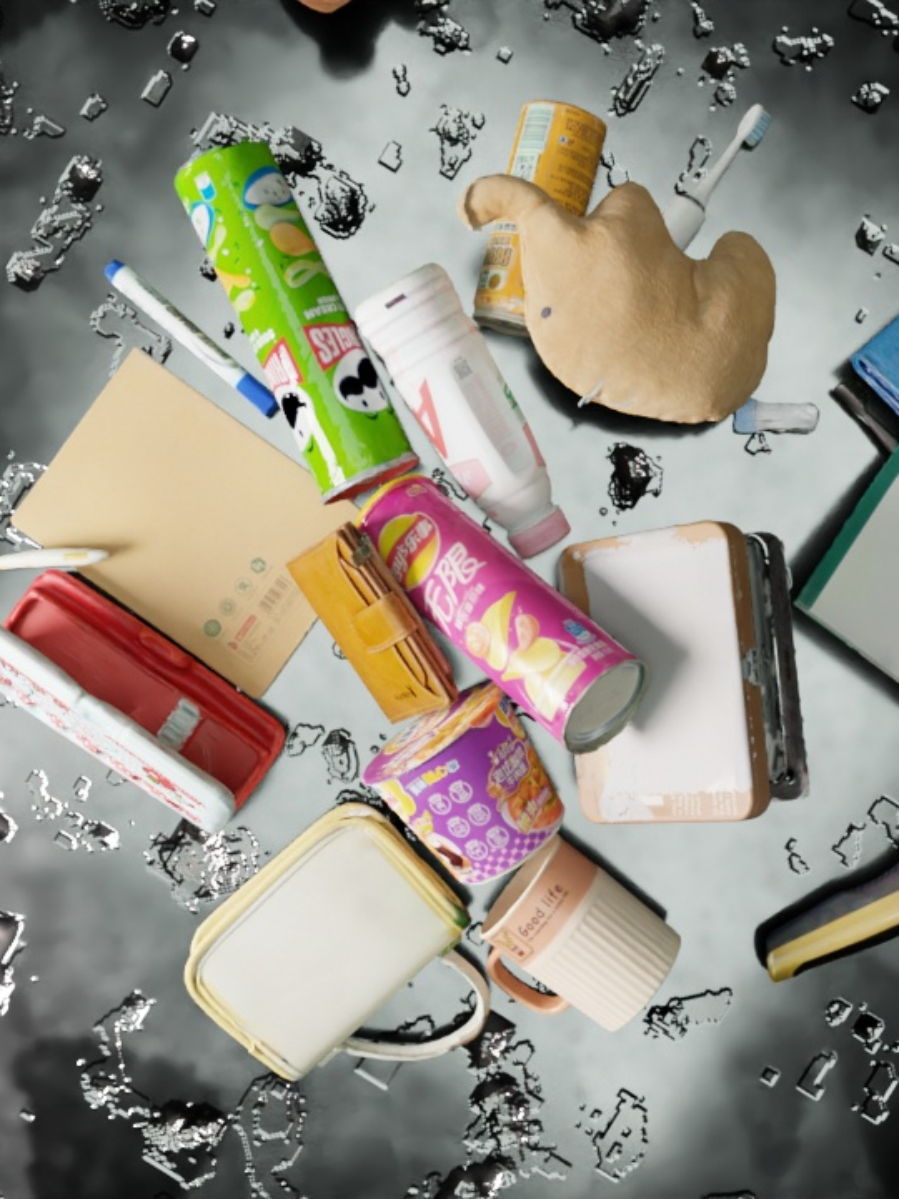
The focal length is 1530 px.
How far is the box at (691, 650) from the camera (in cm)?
94.8
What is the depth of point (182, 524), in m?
1.026
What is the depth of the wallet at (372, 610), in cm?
97.4
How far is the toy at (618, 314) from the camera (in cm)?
96.0
